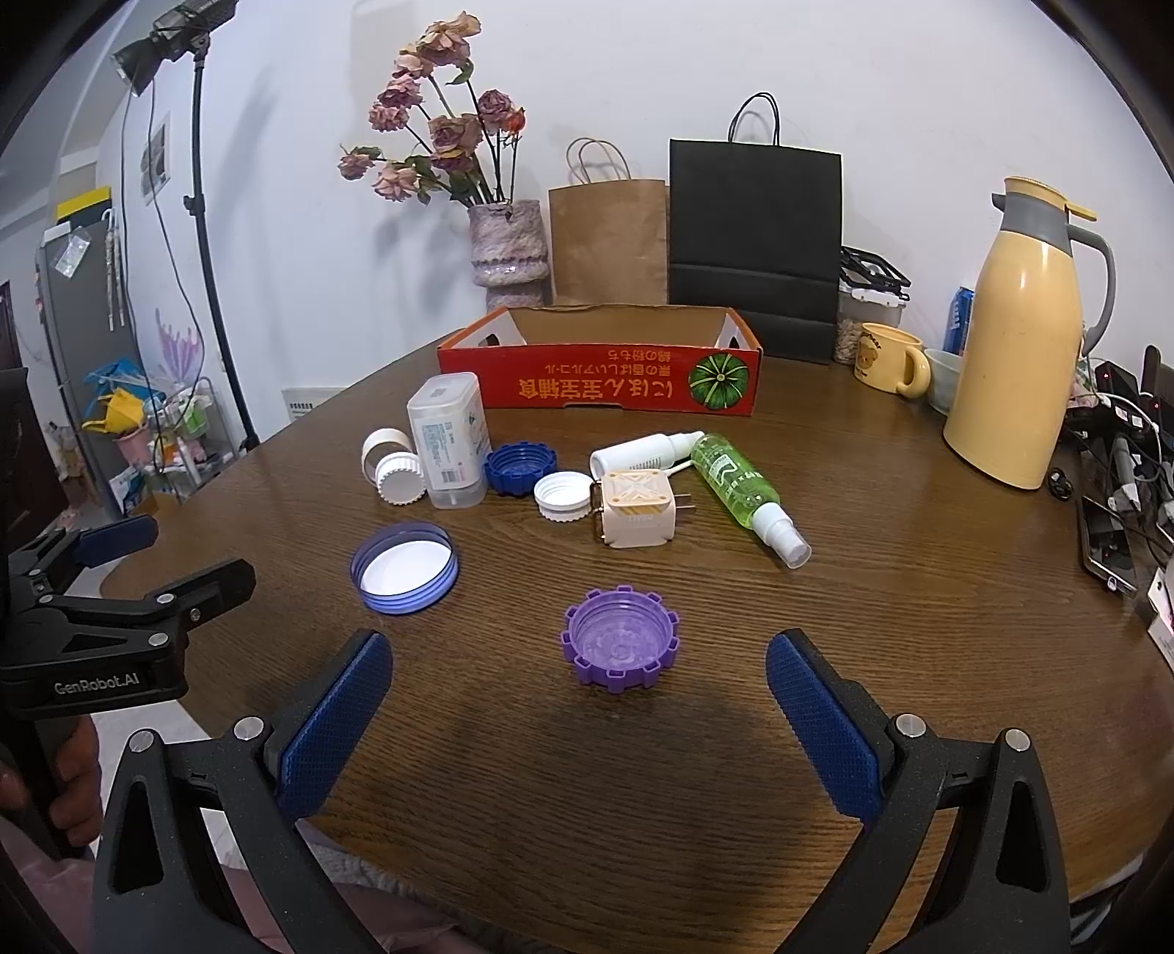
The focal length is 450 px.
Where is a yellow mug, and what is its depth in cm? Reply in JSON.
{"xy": [890, 360], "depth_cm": 46.2}
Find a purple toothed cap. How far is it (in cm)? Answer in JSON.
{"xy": [621, 637], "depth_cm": 20.0}
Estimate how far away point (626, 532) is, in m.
0.263
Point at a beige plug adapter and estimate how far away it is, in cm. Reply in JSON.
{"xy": [635, 511], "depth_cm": 25.5}
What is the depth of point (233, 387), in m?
0.725
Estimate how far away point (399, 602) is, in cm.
22.8
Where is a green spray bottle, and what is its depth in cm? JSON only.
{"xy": [745, 496], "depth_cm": 26.6}
